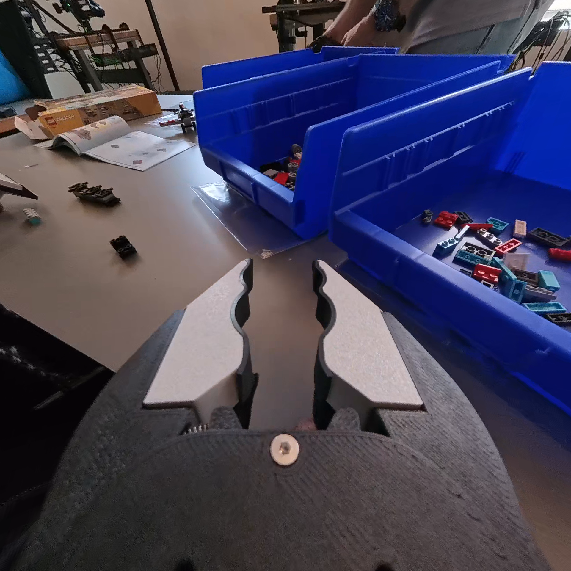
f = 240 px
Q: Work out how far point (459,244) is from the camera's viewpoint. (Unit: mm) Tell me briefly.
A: Measured from the camera, point (459,244) is 222 mm away.
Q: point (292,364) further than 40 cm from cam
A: No
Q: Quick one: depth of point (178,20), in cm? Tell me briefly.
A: The distance between the lens and point (178,20) is 240.5 cm.
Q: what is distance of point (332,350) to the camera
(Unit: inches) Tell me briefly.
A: In camera coordinates, point (332,350) has a depth of 3.1 in.
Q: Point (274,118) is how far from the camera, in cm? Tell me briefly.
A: The estimated depth of point (274,118) from the camera is 34.0 cm.
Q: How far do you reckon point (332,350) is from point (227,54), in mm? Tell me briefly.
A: distance from point (332,350) to point (227,54) is roughly 3418 mm
